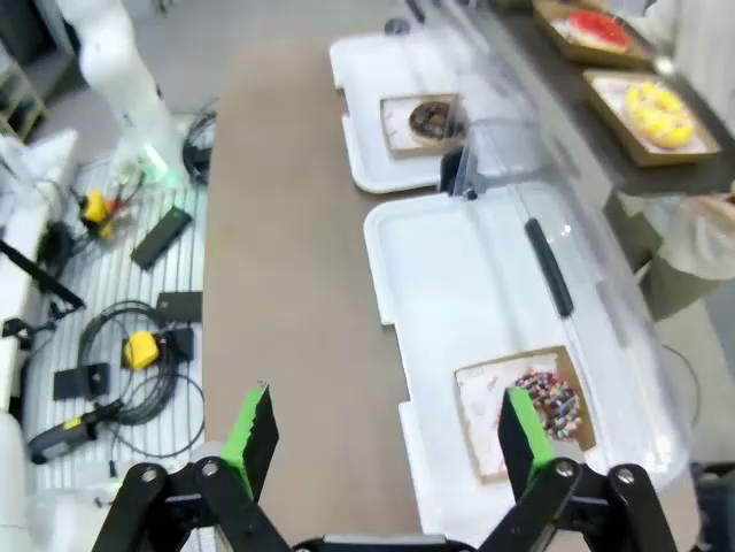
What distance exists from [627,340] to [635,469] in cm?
26.3

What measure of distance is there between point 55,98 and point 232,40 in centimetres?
165.0

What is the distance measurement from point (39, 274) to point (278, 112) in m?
0.520

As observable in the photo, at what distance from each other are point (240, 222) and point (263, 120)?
242mm

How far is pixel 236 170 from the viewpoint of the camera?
2.195ft

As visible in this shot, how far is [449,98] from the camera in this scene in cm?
68.0

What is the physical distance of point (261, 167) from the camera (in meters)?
0.667

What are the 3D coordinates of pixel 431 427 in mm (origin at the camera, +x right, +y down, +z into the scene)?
(71, 159, 448)

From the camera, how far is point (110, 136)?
6.892ft

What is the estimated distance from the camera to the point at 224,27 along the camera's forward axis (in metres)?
2.597

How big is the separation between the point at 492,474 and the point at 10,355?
0.899m

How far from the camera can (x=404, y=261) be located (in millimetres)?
552

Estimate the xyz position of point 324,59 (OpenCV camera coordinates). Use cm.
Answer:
(-9.5, -49.0, 81.2)

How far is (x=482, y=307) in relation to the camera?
0.513 metres

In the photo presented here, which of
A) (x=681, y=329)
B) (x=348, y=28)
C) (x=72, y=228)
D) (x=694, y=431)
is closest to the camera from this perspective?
(x=72, y=228)

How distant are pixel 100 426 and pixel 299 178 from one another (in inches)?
22.03

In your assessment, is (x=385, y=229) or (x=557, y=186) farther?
(x=385, y=229)

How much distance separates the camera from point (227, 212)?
2.060ft

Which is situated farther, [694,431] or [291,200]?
[694,431]

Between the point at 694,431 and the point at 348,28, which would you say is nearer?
the point at 348,28

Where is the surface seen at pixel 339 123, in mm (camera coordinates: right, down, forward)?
(-51, -287, 703)

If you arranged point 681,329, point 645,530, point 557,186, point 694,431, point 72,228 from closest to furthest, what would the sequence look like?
point 645,530
point 557,186
point 72,228
point 694,431
point 681,329

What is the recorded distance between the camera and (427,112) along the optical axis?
26.01 inches
